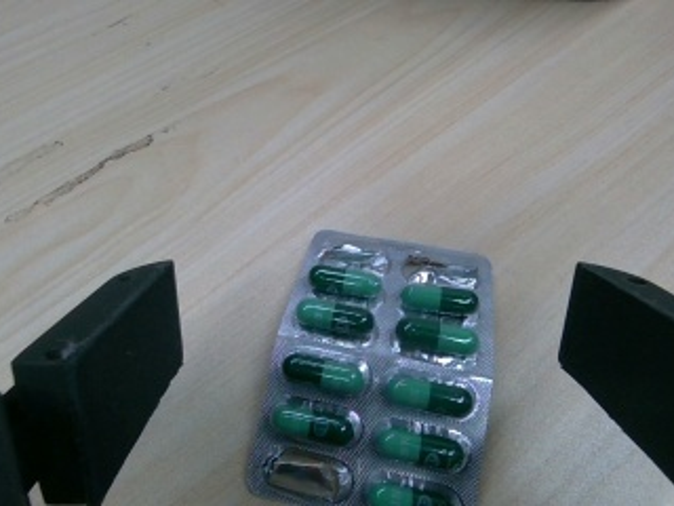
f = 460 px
Prompt: What's the z-distance of the surface at column 481, row 201 from the camera? Use a full sentence.
Response: The scene depth at the surface at column 481, row 201 is 15.9 centimetres.

Prompt: the depth at the surface at column 525, row 469? Use a full sentence.
Response: In this image, the depth of the surface at column 525, row 469 is roughly 11.8 centimetres.

Prompt: Depth ordering question: the surface at column 611, row 53 in front of the surface at column 481, row 332 relative to the camera? (yes/no)
Response: no

Prompt: the depth at the surface at column 369, row 131? Use a full sentence.
Response: The camera sees the surface at column 369, row 131 at a depth of 17.7 centimetres.

